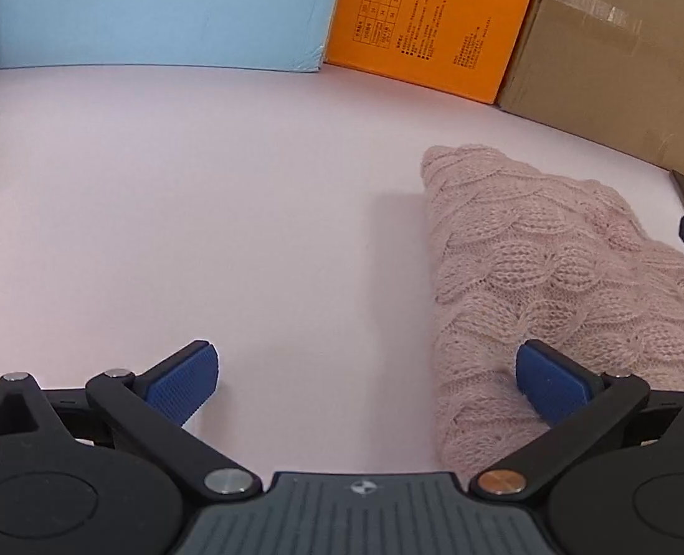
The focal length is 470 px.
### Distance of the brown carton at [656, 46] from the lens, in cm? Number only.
39.0

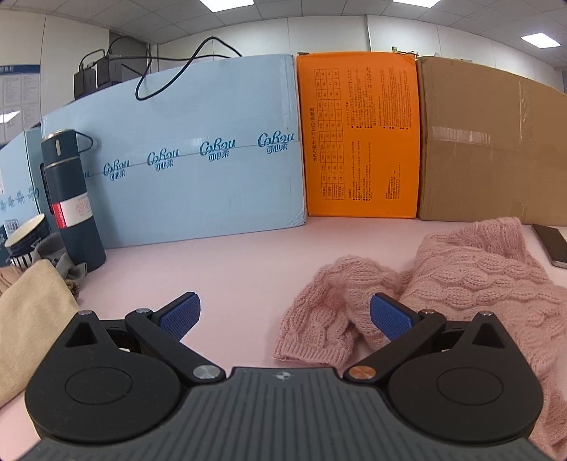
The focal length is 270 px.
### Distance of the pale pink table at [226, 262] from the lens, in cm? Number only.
34.1

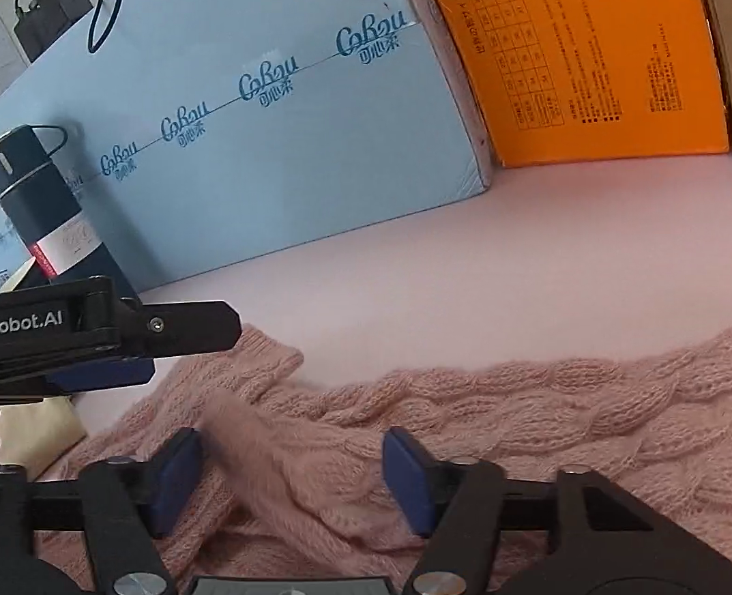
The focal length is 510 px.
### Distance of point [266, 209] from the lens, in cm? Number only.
43.0

